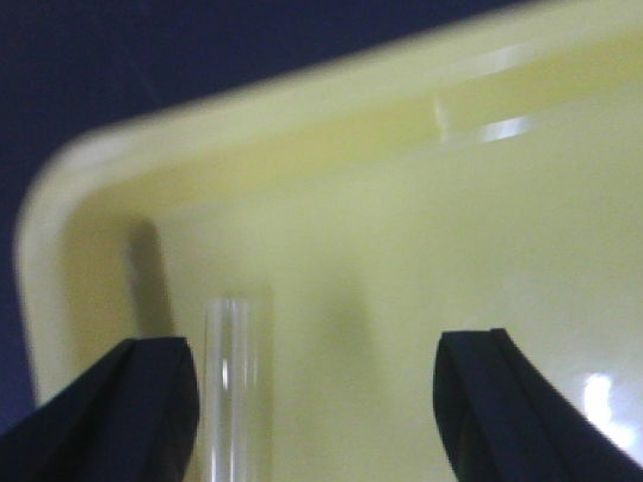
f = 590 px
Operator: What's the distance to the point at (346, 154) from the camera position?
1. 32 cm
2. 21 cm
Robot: 2
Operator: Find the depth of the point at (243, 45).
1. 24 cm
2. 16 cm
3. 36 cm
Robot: 1
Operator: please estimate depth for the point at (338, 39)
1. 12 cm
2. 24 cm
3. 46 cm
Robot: 2
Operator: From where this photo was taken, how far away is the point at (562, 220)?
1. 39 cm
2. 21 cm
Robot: 2
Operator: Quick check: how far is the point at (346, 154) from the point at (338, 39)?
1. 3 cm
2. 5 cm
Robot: 2
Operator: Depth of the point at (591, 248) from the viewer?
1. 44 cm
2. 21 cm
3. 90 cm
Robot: 2
